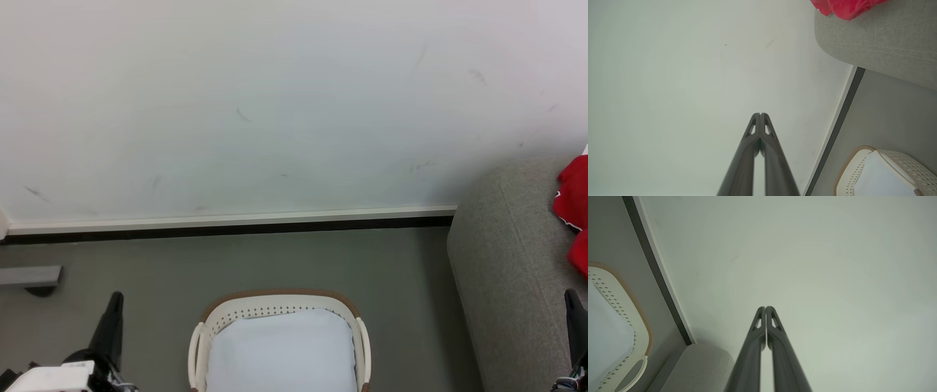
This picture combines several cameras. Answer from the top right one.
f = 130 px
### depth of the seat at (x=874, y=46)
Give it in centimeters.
It's 19.2 centimeters away.

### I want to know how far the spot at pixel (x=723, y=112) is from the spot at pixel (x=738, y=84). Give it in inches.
Around 5.9 inches.

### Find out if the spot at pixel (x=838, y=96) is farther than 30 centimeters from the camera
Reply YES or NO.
YES

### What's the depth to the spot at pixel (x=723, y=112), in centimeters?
Approximately 61.9 centimeters.

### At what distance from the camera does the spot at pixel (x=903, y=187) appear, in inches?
Its depth is about 13.1 inches.

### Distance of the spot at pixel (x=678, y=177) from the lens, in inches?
Estimated at 31.3 inches.

